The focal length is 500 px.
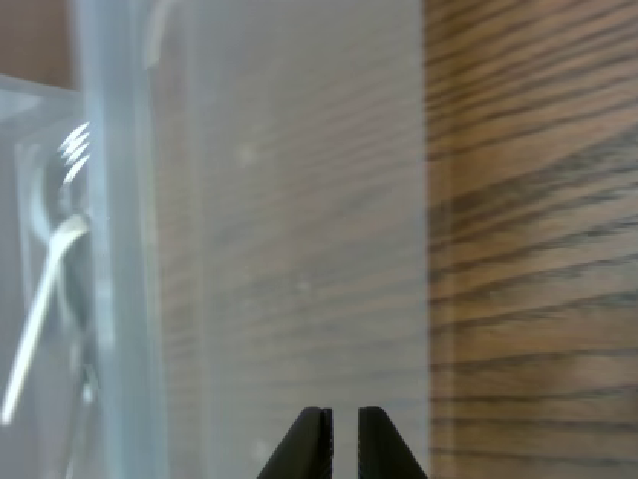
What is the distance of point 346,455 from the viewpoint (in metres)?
0.172

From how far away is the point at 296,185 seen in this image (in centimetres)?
18.3

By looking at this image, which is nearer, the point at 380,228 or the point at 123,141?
the point at 380,228

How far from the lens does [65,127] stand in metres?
0.281

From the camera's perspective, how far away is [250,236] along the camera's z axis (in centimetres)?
20.3

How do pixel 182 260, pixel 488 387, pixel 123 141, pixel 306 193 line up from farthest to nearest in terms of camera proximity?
pixel 123 141 → pixel 182 260 → pixel 306 193 → pixel 488 387

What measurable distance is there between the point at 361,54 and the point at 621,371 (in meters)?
0.117

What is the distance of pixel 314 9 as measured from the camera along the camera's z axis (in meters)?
0.174

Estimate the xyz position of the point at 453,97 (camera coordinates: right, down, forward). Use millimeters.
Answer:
(38, -40, 139)

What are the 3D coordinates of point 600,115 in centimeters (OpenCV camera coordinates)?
(6.6, -2.9, 11.3)

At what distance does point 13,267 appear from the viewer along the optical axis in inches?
13.09

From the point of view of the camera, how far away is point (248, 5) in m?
0.197

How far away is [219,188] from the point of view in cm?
21.5

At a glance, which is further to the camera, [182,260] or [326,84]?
[182,260]

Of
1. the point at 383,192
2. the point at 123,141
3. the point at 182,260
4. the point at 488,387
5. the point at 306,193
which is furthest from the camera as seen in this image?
the point at 123,141

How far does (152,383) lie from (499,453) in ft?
0.624

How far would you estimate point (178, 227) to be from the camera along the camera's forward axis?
0.240m

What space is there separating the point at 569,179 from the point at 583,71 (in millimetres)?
26

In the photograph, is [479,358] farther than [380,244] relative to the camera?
No

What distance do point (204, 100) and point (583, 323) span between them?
6.86 inches

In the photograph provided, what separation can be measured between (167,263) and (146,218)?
2.9 centimetres

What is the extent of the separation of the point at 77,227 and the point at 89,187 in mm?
27

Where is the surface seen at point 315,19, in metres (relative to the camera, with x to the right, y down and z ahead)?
(-0.001, -0.077, 0.173)
